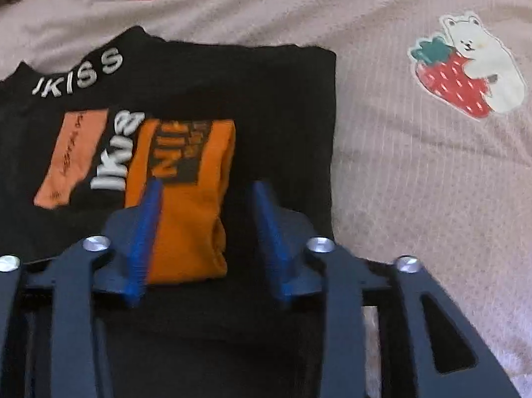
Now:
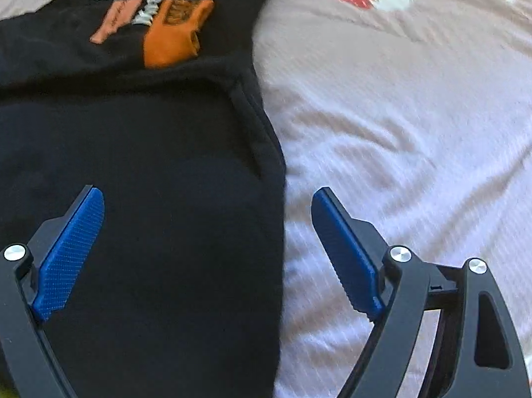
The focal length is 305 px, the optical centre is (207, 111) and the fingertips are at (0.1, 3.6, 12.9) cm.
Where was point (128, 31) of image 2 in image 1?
[86, 203]
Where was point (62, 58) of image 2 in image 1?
[1, 240]
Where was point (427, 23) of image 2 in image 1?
out of view
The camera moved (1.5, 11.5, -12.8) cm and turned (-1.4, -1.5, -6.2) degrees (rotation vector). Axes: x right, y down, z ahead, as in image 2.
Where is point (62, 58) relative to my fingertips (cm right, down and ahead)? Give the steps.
Match in image 1: (1, 240)
Lens distortion: too large to triangulate
Depth by eye: about 27.8 cm
Right of the camera: about -14.6 cm
Down from the camera: about -5.3 cm
From the fingertips = (right, down, depth) - fingertips = (-14.6, -5.3, 27.8) - (0.1, 3.6, 12.9) = (-14.7, -8.9, 14.9) cm
Would closing now pinch that exact spot? no
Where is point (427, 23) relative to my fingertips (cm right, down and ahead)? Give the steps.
Match in image 1: out of view, so can't triangulate
Depth by eye: about 22.4 cm
Right of the camera: about 20.8 cm
Down from the camera: about -8.4 cm
From the fingertips = (right, down, depth) - fingertips = (20.8, -8.4, 22.4) - (0.1, 3.6, 12.9) = (20.7, -12.0, 9.5) cm
Would closing now pinch that exact spot? no
